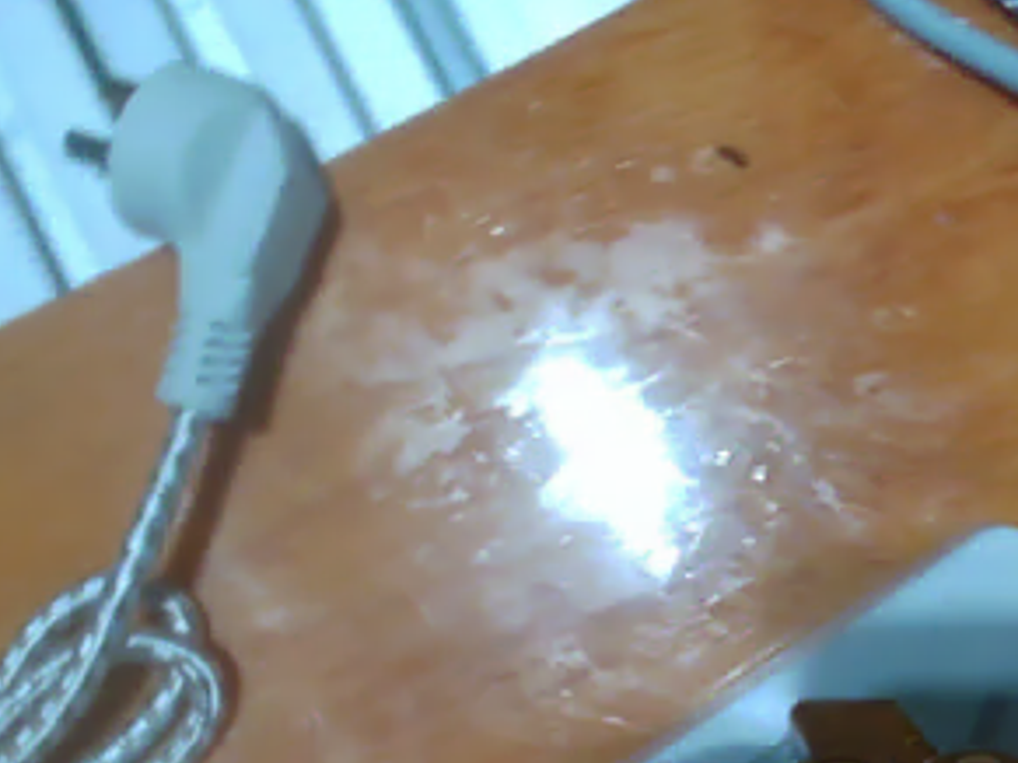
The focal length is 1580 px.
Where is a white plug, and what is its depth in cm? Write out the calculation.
Location: (218, 211)
Edge pixels: (191, 68), (255, 344)
Size in pixels = √((255 - 191)² + (344 - 68)²) = 283 px
True size ≈ 5.4 cm
Distance from the camera = focal length · true size / size in pixels = 1580 · 5.4 / 283 = 30.1 cm
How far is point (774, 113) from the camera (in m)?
0.32
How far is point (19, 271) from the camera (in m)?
0.34
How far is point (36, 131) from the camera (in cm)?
33.9
